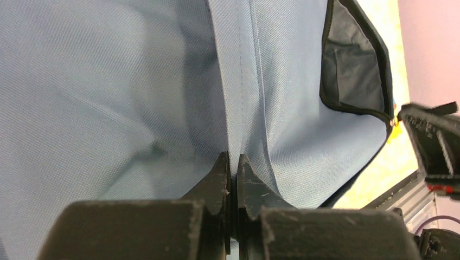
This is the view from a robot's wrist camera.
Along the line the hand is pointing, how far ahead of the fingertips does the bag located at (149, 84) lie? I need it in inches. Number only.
1.5
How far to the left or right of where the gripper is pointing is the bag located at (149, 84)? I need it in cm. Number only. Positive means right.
-5.5
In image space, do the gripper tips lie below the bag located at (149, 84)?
yes
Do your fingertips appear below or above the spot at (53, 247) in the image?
above
